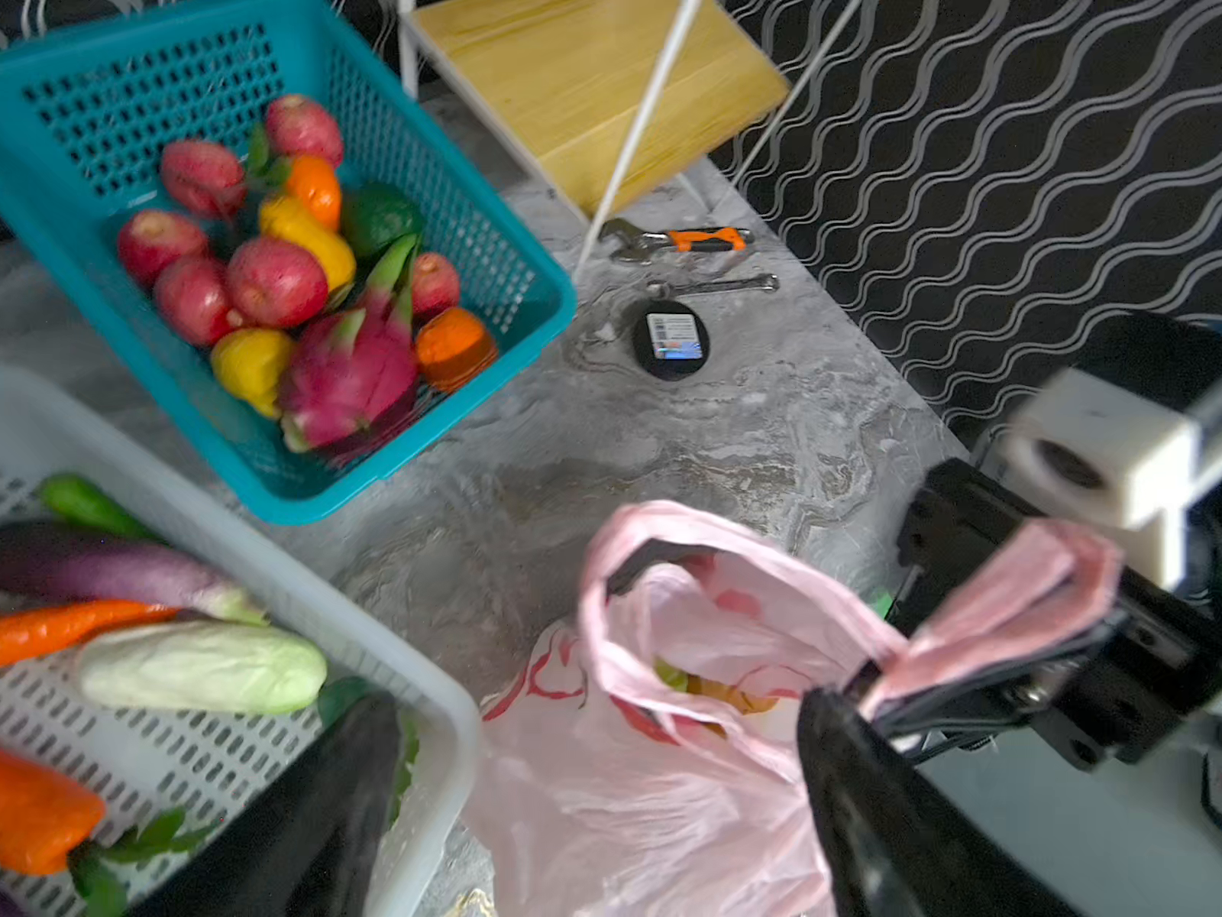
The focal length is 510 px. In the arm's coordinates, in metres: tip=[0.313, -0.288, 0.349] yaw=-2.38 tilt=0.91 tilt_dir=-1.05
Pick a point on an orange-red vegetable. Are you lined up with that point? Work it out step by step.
Orange-red vegetable: at (21, 807)
Spot straight below the gripper: (468, 681)
Gap right in the image ≈ -0.228 m
Gap up in the image ≈ -0.054 m
Image right, in the arm's axes = (cos(yaw), sin(yaw)) = (cos(-2.38), sin(-2.38)) = (-0.724, -0.690)
Image up, in the arm's axes = (-sin(yaw), cos(yaw)) = (0.690, -0.724)
Move = gap right * image right + gap up * image up = -0.228 * (-0.724, -0.690) + (-0.054) * (0.690, -0.724) = (0.128, 0.196) m
Goal = tip + move = (0.313, -0.288) + (0.128, 0.196) = (0.441, -0.092) m
Distance to move = sqrt(0.128^2 + 0.196^2) = 0.234 m
Lined up (within 0.02 m)? 0.234 >= 0.02, so no
